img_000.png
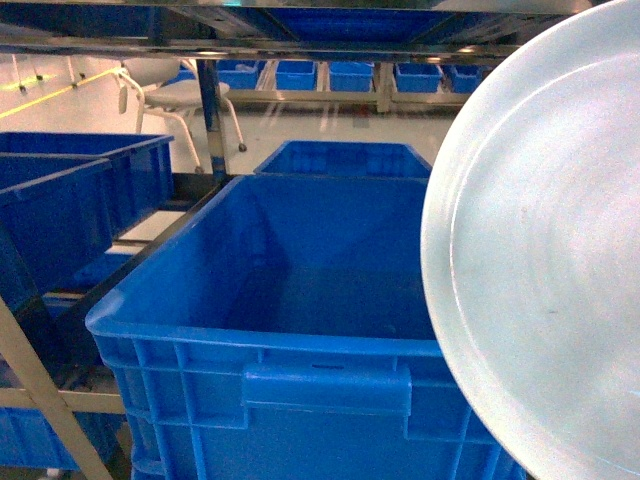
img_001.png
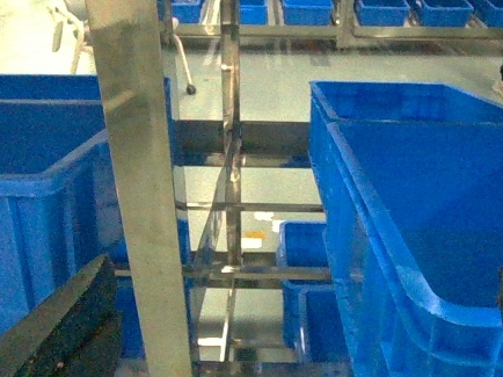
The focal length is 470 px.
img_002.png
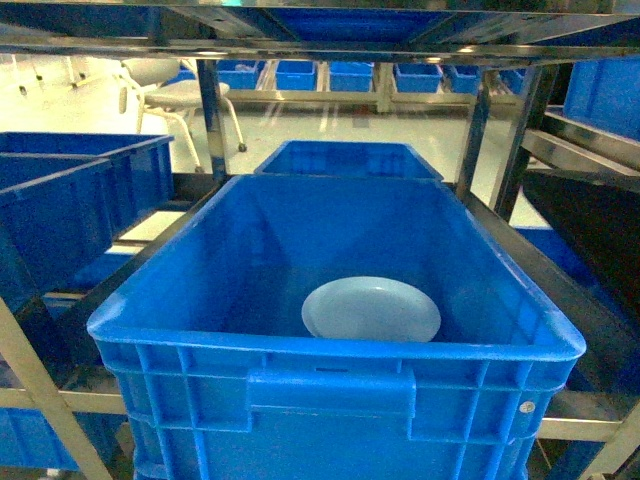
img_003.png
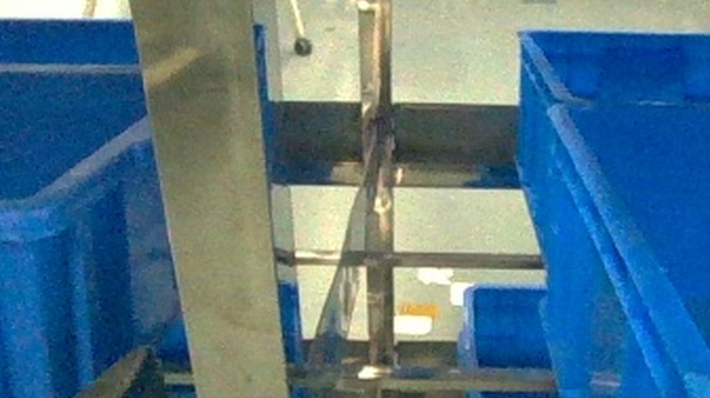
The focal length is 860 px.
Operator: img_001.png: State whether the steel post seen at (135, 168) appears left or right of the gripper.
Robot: left
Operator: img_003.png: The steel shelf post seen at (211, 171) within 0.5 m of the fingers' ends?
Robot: yes
